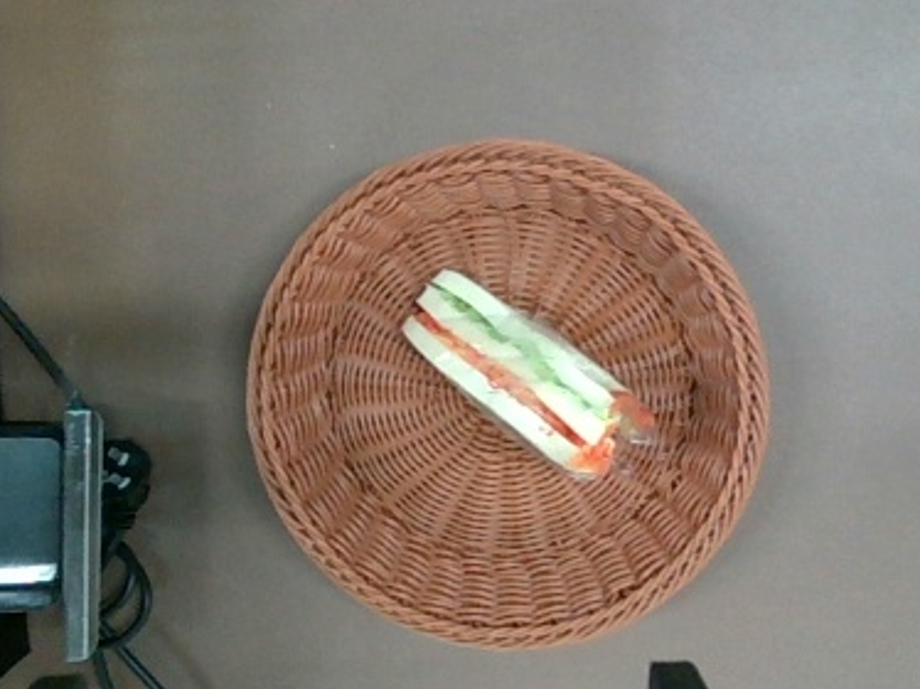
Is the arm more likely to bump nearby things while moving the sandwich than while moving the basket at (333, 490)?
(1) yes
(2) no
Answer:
(2)
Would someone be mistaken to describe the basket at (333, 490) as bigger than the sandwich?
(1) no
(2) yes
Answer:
(1)
